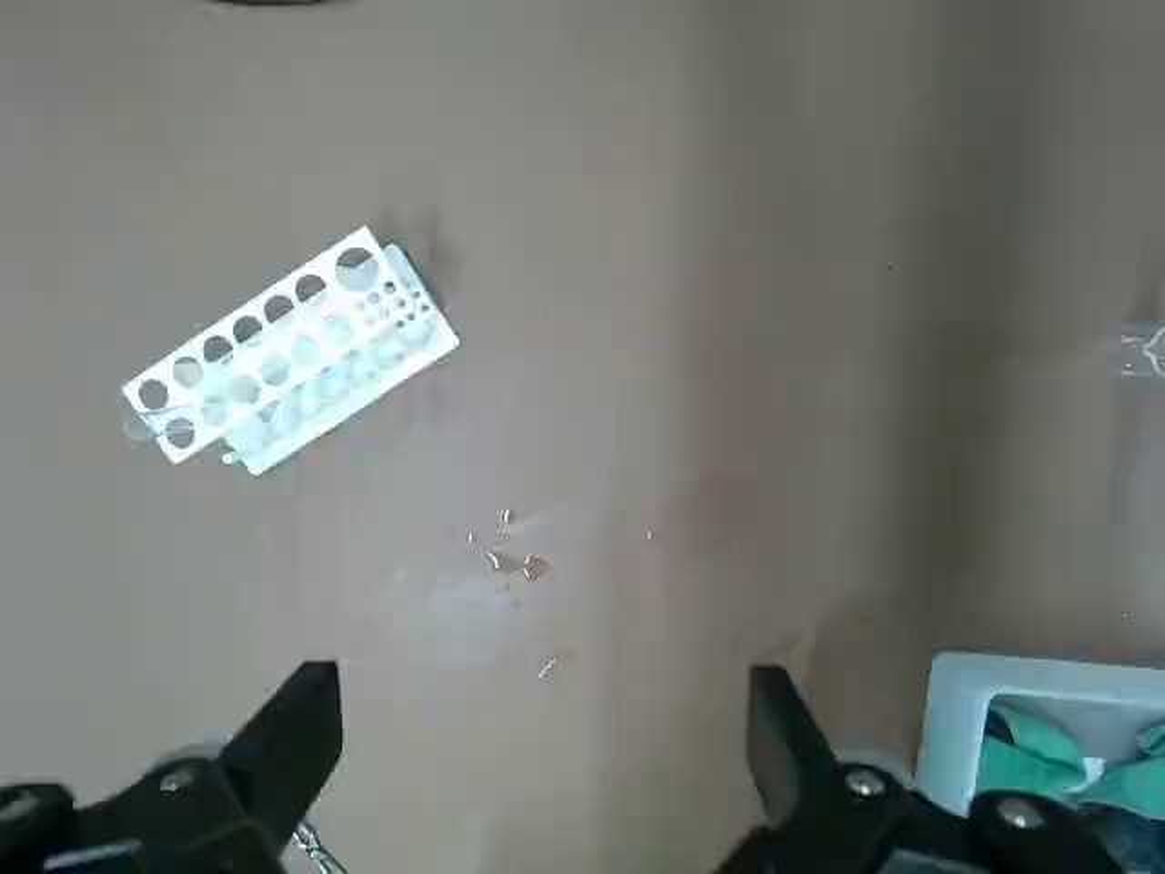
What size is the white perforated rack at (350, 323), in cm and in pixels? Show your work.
Physical span ≈ 23.8 cm
Opposite edges: (163, 447), (419, 280)
Apparent span = sqrt((419 - 163)^2 + (447 - 280)^2) = 306 px
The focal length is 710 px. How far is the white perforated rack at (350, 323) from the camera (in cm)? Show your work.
Distance = focal length * physical span / apparent span = 710 * 23.8 / 306 = 55.2 cm
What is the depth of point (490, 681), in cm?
65.7
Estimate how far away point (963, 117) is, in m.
0.584
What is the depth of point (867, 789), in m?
0.114
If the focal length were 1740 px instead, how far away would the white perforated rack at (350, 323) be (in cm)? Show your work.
Distance = focal length * physical span / apparent span = 1740 * 23.8 / 306 = 135.3 cm
